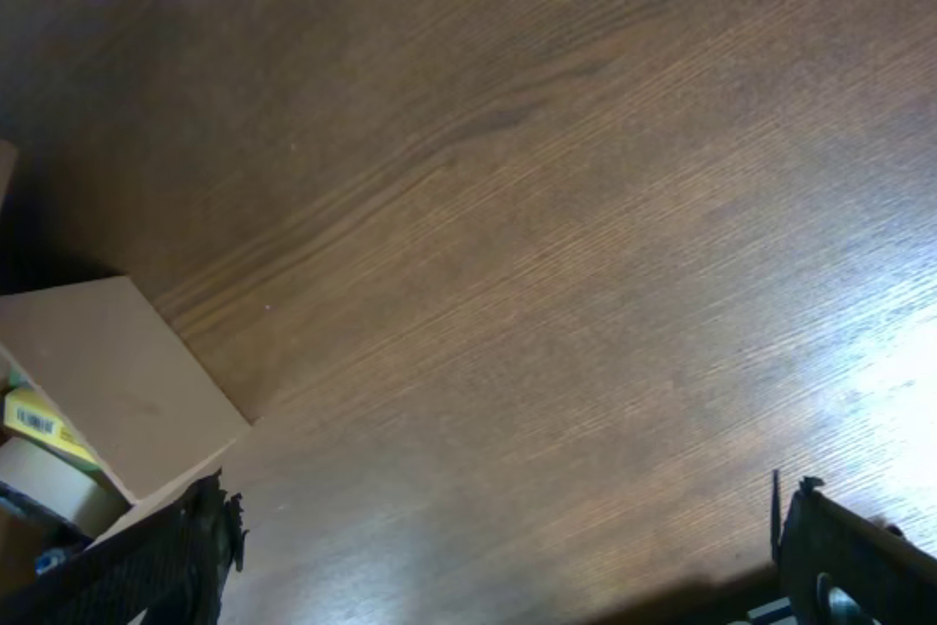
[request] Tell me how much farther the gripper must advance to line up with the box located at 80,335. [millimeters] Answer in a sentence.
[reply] Moving straight along its axis, the tool tip reaches the level of the box located at 80,335 after 214 mm.
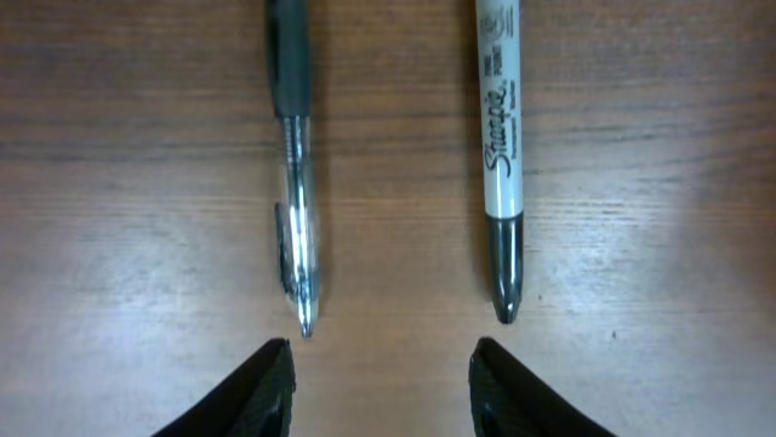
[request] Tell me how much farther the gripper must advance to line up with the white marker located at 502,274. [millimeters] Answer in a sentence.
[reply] Moving straight along its axis, the tool tip reaches the level of the white marker located at 502,274 after 48 mm.
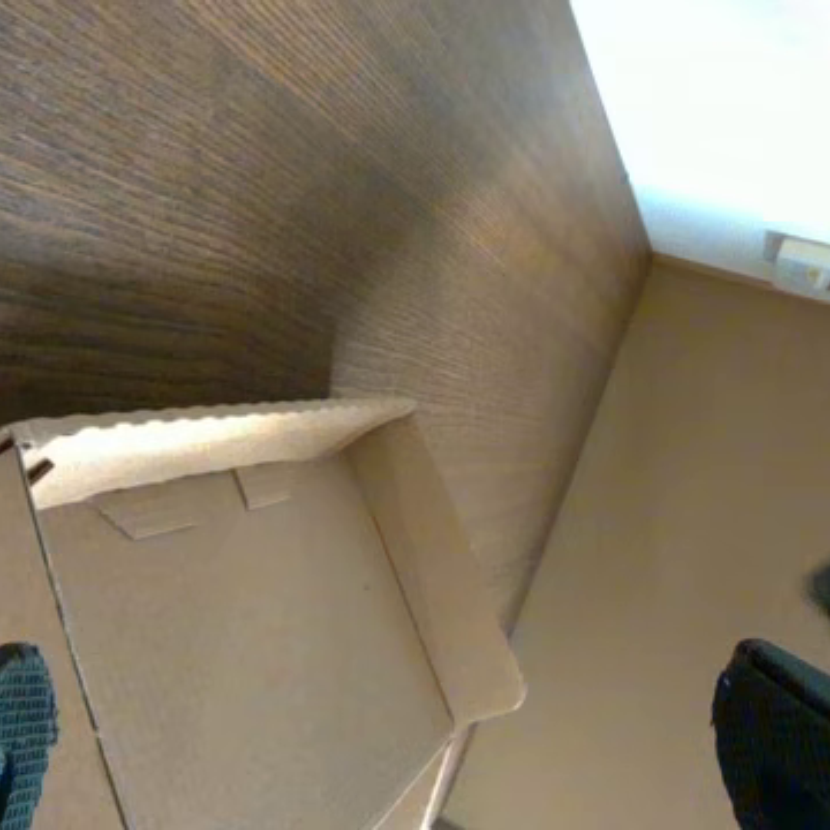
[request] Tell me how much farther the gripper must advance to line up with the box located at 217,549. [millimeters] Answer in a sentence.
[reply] Moving straight along its axis, the tool tip reaches the level of the box located at 217,549 after 125 mm.
